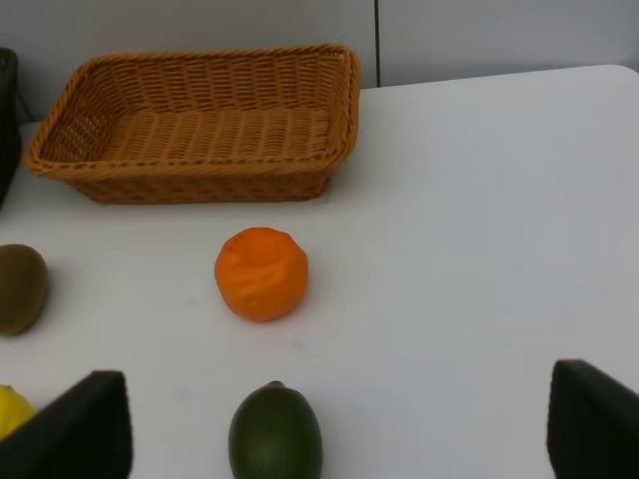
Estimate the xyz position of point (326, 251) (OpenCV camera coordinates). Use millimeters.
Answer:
(8, 7, 509)

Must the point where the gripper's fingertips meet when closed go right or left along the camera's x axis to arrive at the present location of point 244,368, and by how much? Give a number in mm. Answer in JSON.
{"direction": "left", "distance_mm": 58}

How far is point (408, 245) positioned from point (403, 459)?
183 millimetres

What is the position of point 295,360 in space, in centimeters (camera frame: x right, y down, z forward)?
(-1.6, 8.5, 43.8)

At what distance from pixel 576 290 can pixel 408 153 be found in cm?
21.0

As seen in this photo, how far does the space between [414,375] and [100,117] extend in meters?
0.432

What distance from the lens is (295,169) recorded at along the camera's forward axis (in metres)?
0.493

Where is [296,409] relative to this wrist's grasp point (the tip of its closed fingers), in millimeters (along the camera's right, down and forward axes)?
(-18, 68, 240)

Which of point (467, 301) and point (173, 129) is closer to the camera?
point (467, 301)

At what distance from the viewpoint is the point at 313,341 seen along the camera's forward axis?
44.8 centimetres

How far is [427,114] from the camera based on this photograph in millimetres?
630

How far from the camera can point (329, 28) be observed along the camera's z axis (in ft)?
2.166

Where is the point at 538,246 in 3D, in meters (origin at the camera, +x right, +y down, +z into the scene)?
(0.179, 0.003, 0.491)

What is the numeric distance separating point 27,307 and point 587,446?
1.483ft

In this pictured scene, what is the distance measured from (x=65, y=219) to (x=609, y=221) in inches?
19.03

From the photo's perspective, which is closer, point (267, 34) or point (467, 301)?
point (467, 301)

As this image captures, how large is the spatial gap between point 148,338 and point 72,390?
373 mm

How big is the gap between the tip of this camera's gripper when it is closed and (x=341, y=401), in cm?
30.3

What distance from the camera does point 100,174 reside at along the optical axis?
0.505m

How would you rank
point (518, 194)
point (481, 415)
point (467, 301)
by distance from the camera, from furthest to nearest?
point (518, 194), point (467, 301), point (481, 415)

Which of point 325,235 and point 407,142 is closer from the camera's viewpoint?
point 325,235

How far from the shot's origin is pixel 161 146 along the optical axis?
63.4 centimetres

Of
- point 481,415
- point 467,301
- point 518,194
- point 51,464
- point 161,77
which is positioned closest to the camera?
point 51,464

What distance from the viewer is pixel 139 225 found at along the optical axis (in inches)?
21.86

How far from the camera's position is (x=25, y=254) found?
47.9cm

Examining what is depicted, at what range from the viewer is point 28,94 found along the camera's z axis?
727mm

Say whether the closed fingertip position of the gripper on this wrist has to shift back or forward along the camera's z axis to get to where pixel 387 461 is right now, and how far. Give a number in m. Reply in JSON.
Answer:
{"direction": "forward", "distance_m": 0.262}
